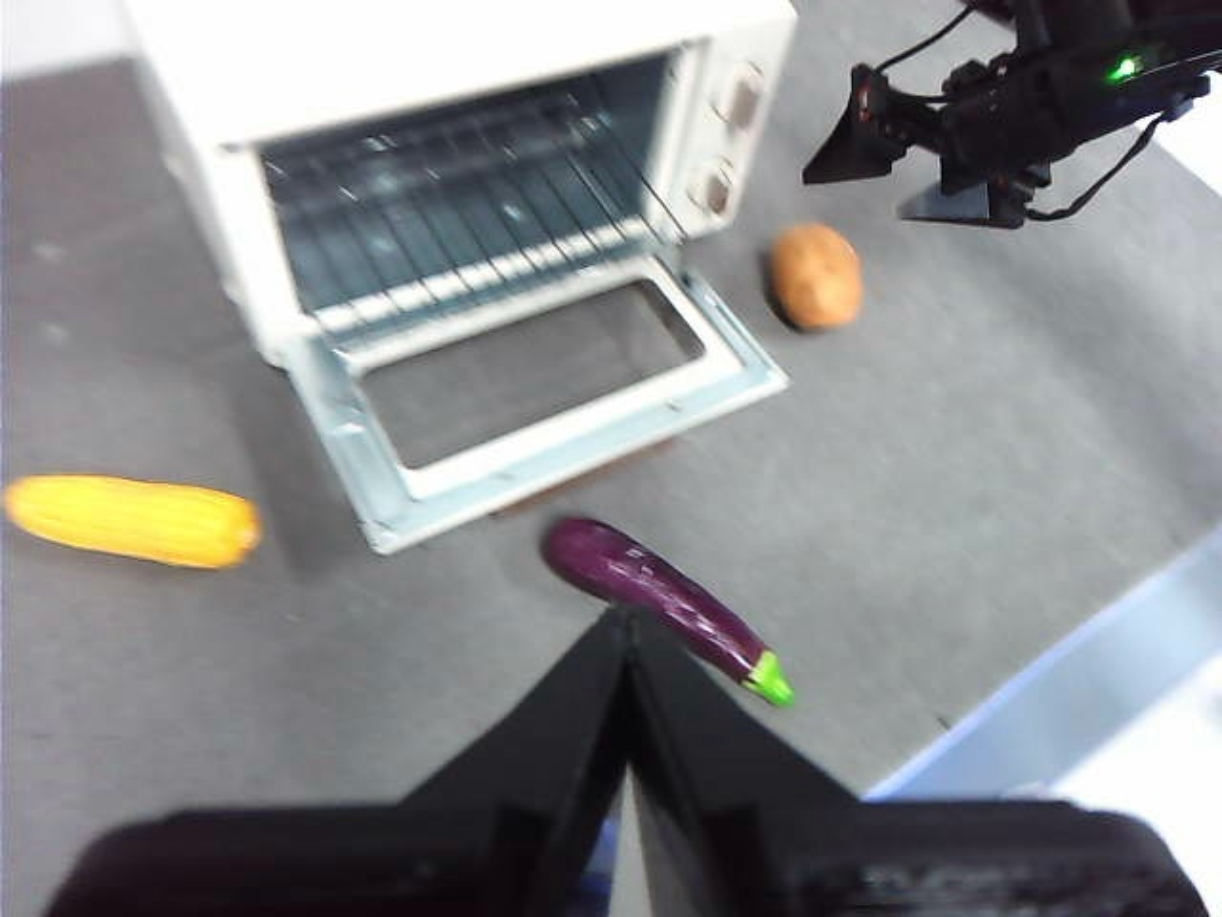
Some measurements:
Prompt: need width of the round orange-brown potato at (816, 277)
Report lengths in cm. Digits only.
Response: 6.7

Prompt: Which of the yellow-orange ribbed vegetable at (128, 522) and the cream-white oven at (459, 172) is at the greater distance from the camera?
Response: cream-white oven

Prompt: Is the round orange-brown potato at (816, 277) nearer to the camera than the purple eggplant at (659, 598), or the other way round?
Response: purple eggplant

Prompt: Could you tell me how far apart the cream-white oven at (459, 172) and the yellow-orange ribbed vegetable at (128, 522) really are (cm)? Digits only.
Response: 34.6

